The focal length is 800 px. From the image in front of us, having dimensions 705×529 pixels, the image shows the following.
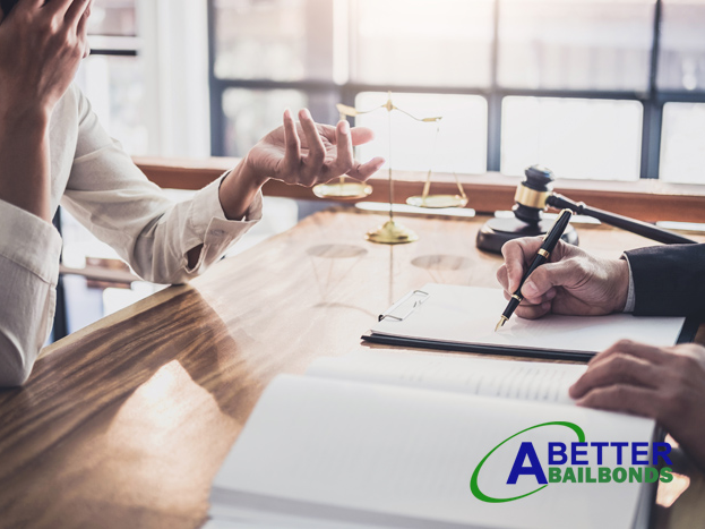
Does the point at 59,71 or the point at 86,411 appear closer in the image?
the point at 86,411

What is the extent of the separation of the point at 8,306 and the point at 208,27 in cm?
459

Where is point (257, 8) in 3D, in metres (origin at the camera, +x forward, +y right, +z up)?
(5.03, -0.60, 1.61)

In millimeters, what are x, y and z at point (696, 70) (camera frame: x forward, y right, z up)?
(4415, 1894, 1065)

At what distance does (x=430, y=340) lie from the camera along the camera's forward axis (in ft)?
3.11

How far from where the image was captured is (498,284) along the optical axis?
1215 mm

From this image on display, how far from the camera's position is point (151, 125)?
5.08m

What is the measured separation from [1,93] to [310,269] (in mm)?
557

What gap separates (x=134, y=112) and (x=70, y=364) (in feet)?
15.3

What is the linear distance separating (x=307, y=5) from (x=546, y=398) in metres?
4.53

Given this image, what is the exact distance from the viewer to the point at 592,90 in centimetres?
461

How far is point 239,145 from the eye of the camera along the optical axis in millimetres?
5281

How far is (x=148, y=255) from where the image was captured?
52.6 inches

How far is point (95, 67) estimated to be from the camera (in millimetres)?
5306

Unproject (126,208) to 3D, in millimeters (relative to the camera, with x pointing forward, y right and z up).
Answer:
(1358, -386, 95)

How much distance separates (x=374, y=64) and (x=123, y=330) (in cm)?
413

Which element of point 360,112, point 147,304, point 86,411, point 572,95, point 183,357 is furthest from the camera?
point 572,95

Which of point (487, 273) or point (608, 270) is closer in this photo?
point (608, 270)

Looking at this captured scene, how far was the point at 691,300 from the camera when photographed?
1035 millimetres

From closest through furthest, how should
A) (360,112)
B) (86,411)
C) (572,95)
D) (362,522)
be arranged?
(362,522) < (86,411) < (360,112) < (572,95)

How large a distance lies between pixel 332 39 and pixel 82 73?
1714mm

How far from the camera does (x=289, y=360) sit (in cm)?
92
